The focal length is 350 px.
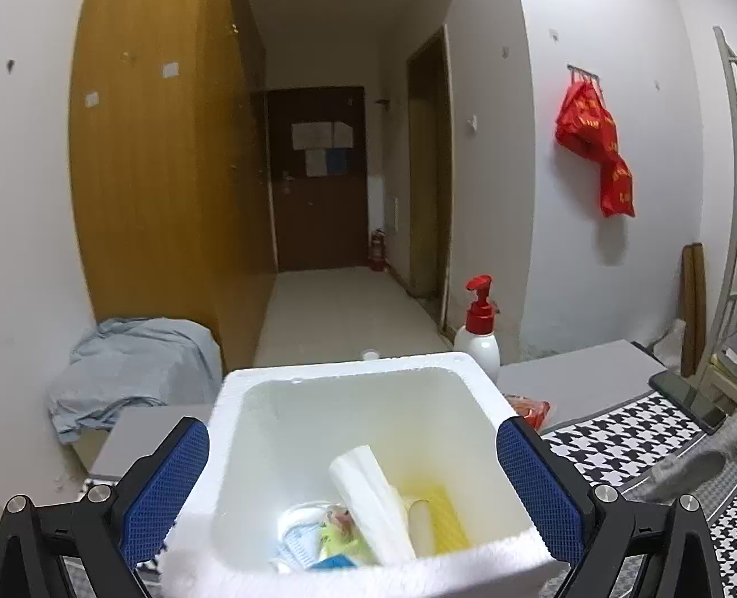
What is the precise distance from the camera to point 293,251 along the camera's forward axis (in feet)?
12.438

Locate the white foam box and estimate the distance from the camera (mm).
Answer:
(349,585), 92 mm

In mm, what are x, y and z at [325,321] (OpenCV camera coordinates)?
(-323, 170, 2576)

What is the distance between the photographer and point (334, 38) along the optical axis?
2.949 m

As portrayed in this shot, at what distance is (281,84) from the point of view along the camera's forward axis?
123.91 inches

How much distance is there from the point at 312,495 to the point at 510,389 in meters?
0.332

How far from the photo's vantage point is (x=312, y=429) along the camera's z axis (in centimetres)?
24.2

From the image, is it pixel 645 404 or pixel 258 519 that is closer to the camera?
pixel 258 519

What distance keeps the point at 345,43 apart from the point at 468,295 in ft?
10.254

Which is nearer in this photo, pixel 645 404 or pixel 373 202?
pixel 645 404

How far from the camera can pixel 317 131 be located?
11.155ft

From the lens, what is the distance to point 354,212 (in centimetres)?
377.4

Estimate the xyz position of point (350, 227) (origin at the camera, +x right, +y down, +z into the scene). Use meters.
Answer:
(-0.197, -0.802, 3.817)

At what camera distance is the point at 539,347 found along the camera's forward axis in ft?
4.849

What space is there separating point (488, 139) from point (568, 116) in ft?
1.623

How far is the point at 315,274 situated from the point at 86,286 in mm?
2700

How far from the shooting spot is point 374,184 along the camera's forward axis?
369.7 centimetres

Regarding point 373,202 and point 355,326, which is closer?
point 355,326
